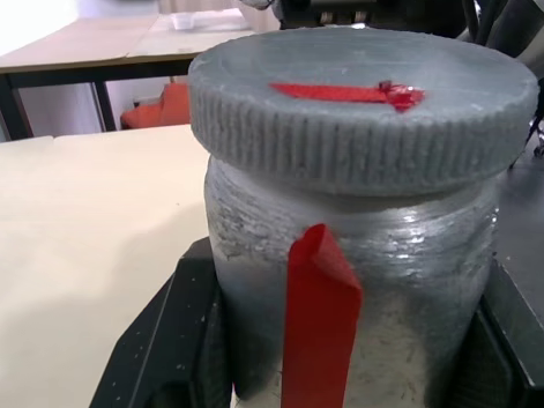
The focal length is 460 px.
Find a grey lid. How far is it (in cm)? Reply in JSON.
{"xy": [463, 134], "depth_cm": 5.4}
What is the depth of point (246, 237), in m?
0.06
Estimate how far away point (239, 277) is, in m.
0.07
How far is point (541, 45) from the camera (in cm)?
26.3
